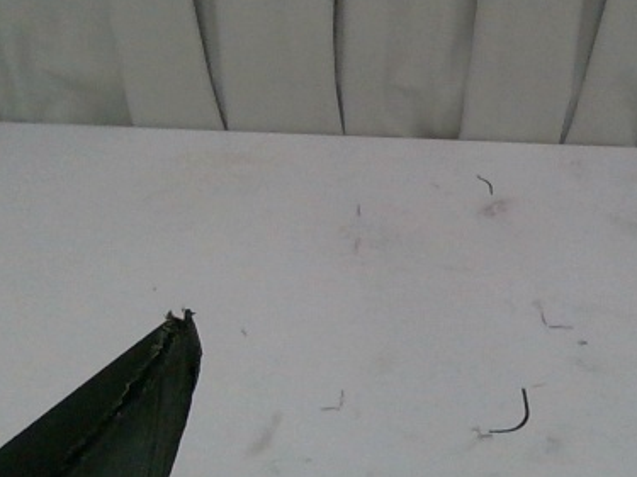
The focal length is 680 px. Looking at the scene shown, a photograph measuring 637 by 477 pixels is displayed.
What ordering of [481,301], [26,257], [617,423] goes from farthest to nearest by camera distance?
1. [26,257]
2. [481,301]
3. [617,423]

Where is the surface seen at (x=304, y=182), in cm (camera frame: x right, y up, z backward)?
(-1.1, 5.3, -63.3)

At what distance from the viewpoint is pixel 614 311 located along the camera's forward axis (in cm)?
47.6

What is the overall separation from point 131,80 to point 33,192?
5.56 inches

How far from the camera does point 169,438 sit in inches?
3.79

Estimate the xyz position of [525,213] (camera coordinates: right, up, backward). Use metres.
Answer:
(0.182, 0.022, -0.580)

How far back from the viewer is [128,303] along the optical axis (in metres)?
0.509

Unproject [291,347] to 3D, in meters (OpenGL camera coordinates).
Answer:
(-0.017, -0.071, -0.464)

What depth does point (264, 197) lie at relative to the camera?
614mm

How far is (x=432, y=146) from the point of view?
681mm

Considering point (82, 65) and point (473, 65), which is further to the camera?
point (82, 65)

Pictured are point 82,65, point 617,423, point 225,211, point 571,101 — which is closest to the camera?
point 617,423

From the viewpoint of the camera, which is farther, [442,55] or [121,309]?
[442,55]

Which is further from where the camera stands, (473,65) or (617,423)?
(473,65)

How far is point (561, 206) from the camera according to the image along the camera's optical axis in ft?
1.928

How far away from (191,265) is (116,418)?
46.5 cm

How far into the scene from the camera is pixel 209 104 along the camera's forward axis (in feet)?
2.277

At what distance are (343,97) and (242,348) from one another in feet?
1.007

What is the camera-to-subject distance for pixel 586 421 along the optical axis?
1.310 ft

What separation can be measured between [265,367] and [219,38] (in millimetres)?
336

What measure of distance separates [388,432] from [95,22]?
48.0cm

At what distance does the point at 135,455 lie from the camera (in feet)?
0.287

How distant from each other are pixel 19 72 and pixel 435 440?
55.5cm
